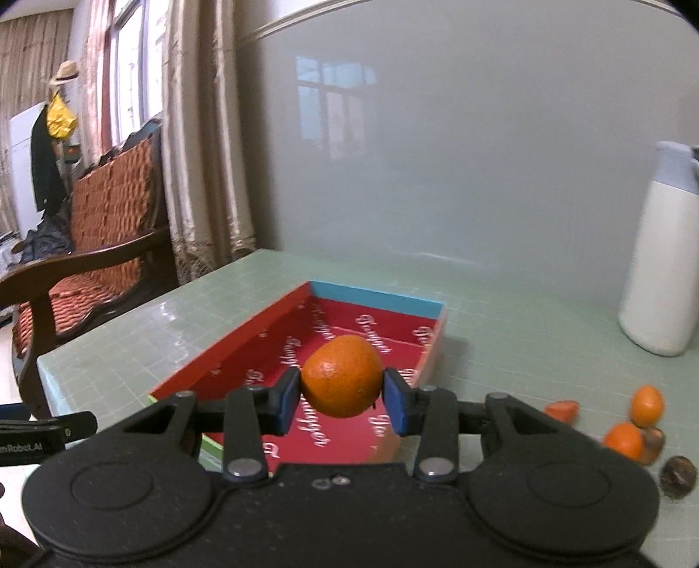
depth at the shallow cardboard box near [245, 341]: 29.7 cm.
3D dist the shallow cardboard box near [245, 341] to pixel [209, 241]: 49.1 cm.
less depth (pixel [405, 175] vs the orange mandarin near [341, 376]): The orange mandarin near [341, 376].
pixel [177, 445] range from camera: 6.1 cm.
